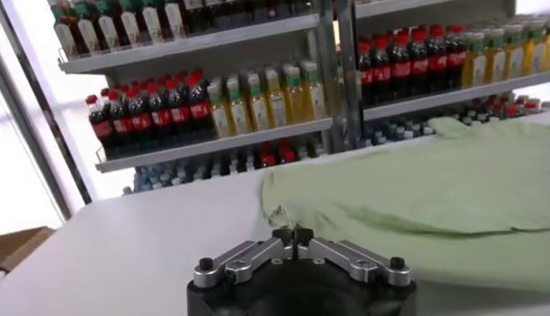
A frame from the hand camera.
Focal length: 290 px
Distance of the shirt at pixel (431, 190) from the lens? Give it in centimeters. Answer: 39.2 centimeters.
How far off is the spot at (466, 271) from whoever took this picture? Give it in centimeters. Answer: 25.6 centimeters.
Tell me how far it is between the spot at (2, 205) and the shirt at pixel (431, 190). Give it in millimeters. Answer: 2400 millimeters.
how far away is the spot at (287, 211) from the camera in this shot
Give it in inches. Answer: 15.7 inches.
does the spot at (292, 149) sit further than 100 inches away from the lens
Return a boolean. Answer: False
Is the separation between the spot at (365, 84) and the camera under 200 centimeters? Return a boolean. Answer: True
